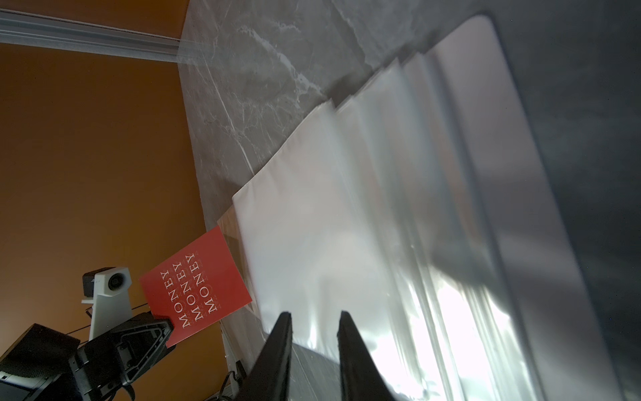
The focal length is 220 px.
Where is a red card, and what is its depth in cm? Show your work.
Pixel: (194, 288)
Edges: (175, 254), (212, 323)
Size in the image = √((212 − 175)² + (323 − 254)²) = 78 px
Actual size ≈ 9.3 cm
Depth = focal length × actual size / size in the image = 220 × 9.3 / 78 = 26.2 cm
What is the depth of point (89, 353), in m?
0.267
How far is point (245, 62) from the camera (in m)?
0.234
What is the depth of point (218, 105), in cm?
33.8
